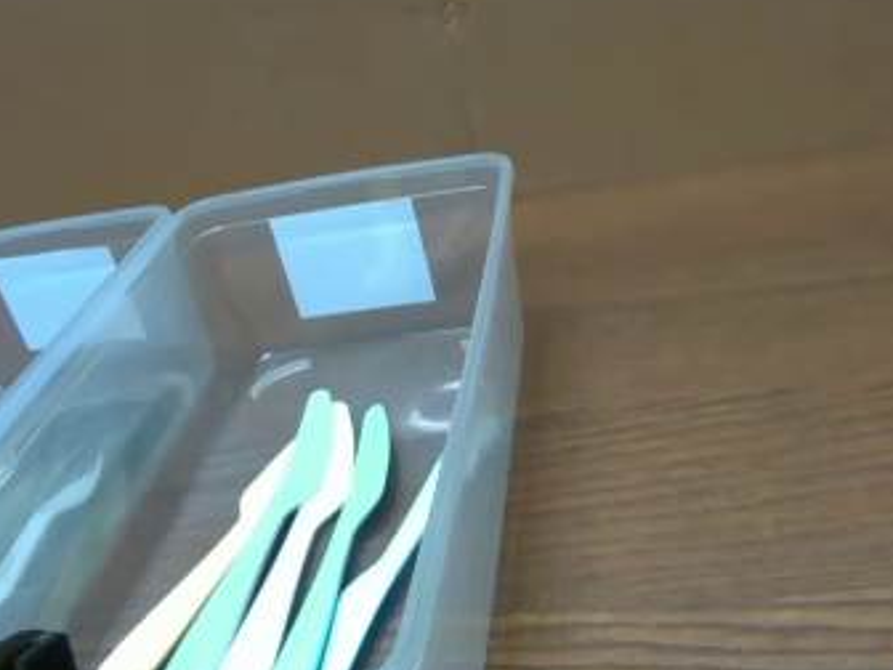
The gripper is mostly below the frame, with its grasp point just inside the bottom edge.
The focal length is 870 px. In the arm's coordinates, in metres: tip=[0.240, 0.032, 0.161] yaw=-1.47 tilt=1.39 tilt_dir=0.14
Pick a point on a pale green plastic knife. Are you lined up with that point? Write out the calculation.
Pale green plastic knife: pixel (200, 655)
Where the gripper would land if lowered vertically: below the image
Error right in the image ≈ -0.145 m
Error up in the image ≈ 0.144 m
Image right, in the arm's axes = (cos(yaw), sin(yaw)) = (cos(-1.47), sin(-1.47)) = (0.101, -0.995)
Image up, in the arm's axes = (-sin(yaw), cos(yaw)) = (0.995, 0.101)
Move = error right * image right + error up * image up = -0.145 * (0.101, -0.995) + 0.144 * (0.995, 0.101) = (0.129, 0.159) m
Goal = tip + move = (0.240, 0.032) + (0.129, 0.159) = (0.369, 0.191) m
Distance to move = sqrt(0.129^2 + 0.159^2) = 0.205 m
Lined up (within 0.02 m)? 0.205 >= 0.02, so no
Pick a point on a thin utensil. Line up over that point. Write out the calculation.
Thin utensil: pixel (128, 668)
Where the gripper would land if lowered vertically: below the image
Error right in the image ≈ -0.175 m
Error up in the image ≈ 0.143 m
Image right, in the arm's axes = (cos(yaw), sin(yaw)) = (cos(-1.47), sin(-1.47)) = (0.101, -0.995)
Image up, in the arm's axes = (-sin(yaw), cos(yaw)) = (0.995, 0.101)
Move = error right * image right + error up * image up = -0.175 * (0.101, -0.995) + 0.143 * (0.995, 0.101) = (0.125, 0.189) m
Goal = tip + move = (0.240, 0.032) + (0.125, 0.189) = (0.365, 0.221) m
Distance to move = sqrt(0.125^2 + 0.189^2) = 0.227 m
Already lined up (within 0.02 m)? 0.227 >= 0.02, so no
